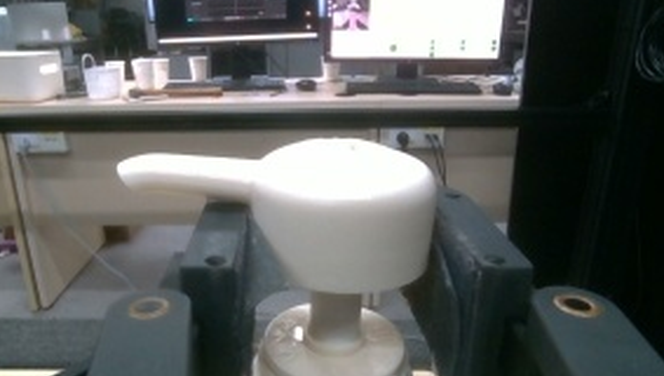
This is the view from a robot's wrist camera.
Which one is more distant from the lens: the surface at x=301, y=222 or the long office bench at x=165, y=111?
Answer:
Looks like the long office bench at x=165, y=111.
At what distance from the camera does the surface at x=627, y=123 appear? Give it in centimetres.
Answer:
About 112.6 cm.
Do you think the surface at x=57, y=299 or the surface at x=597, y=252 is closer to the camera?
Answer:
Pretty sure it's the surface at x=597, y=252.
